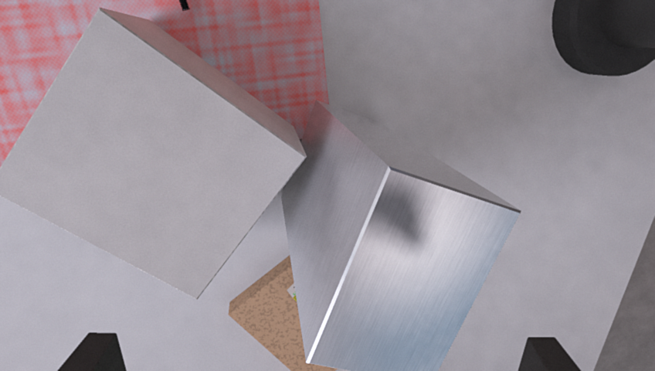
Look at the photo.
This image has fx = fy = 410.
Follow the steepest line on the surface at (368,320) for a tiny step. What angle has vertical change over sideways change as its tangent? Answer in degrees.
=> 0
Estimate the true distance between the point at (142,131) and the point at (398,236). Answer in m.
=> 0.132
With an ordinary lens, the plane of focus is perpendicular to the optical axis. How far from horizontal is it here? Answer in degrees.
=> 21
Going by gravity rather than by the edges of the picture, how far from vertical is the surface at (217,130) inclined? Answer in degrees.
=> 90
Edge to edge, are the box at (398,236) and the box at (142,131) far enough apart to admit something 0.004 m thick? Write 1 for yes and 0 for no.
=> 1
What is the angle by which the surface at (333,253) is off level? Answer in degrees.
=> 90
